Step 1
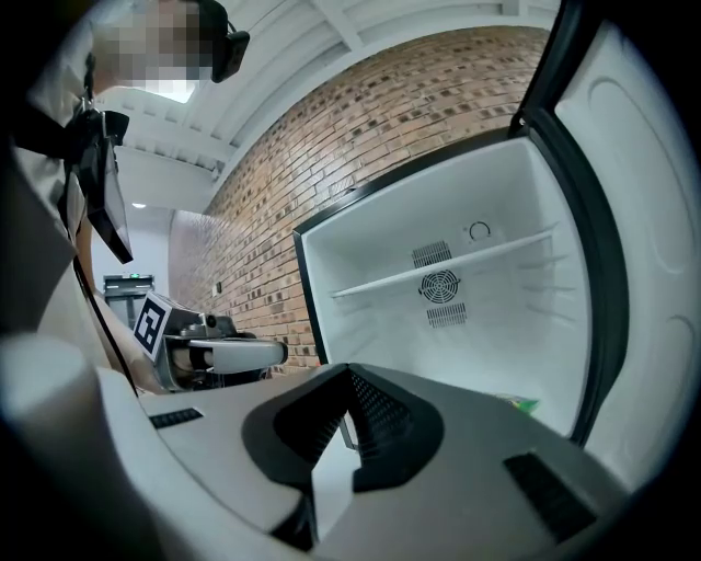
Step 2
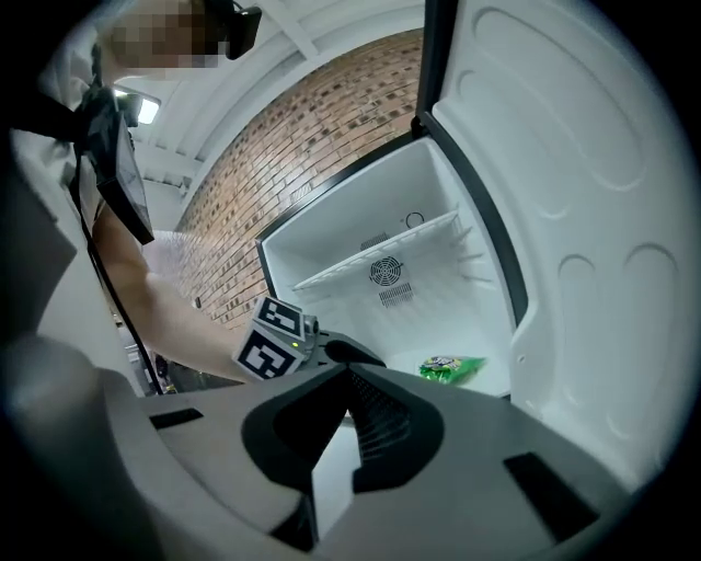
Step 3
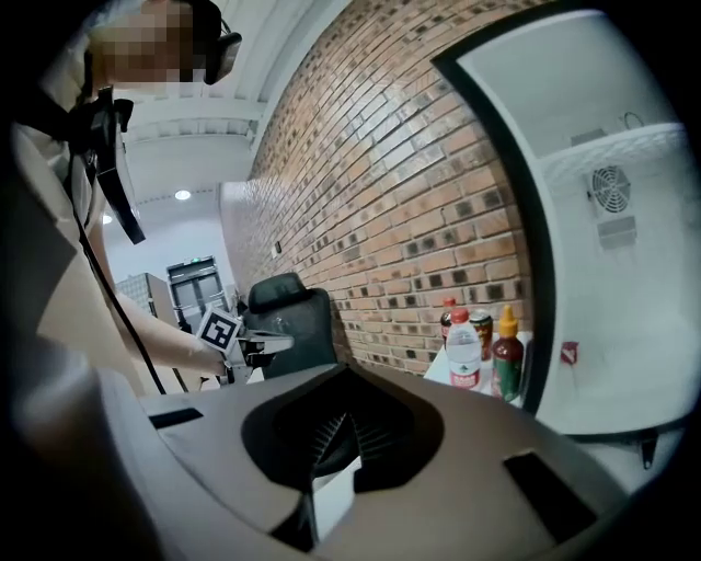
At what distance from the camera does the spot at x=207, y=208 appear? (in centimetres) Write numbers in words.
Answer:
Four hundred eight centimetres
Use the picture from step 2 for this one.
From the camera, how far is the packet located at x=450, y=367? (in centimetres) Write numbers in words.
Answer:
Twenty-four centimetres
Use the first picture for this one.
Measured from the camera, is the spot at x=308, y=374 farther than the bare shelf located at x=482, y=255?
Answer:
No
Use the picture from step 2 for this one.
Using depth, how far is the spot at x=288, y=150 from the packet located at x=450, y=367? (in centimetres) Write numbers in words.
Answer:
One hundred seven centimetres
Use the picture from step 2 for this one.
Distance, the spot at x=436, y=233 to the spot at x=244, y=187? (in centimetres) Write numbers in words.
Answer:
One hundred eight centimetres
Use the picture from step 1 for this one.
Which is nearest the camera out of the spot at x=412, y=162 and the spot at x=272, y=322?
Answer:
The spot at x=412, y=162
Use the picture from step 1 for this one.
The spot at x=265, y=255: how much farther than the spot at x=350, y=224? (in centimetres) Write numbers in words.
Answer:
Sixty-two centimetres
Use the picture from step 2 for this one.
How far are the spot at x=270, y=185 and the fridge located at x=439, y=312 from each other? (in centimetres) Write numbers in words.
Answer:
Ninety-five centimetres
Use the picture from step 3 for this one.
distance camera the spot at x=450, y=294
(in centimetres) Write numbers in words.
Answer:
Forty-six centimetres
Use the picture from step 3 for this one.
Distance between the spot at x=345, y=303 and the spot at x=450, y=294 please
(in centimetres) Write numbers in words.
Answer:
Fifty-three centimetres
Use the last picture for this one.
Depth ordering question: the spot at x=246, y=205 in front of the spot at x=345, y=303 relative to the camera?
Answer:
No
